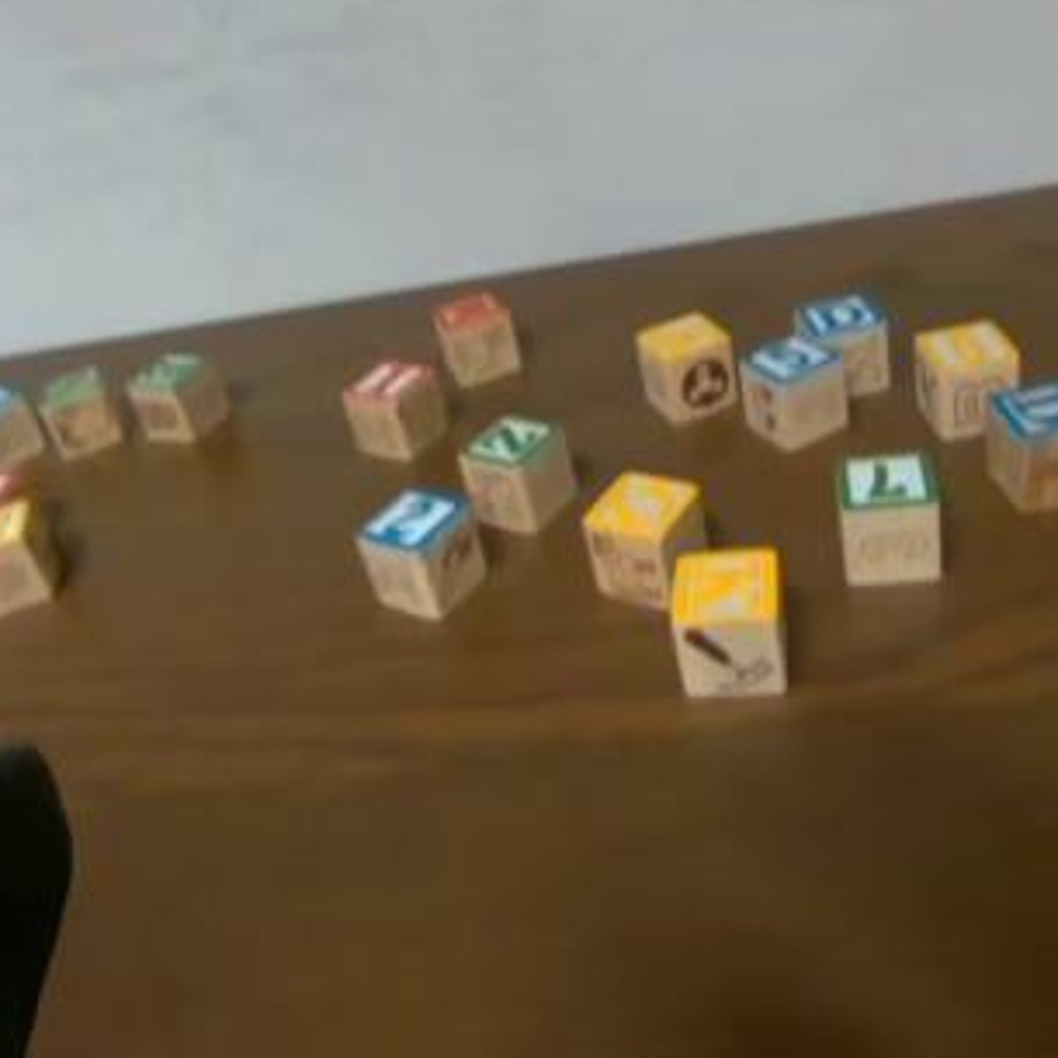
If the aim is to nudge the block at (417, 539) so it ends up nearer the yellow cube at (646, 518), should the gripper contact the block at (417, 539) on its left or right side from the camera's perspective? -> Left.
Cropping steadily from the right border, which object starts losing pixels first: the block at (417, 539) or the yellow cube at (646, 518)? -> The yellow cube.
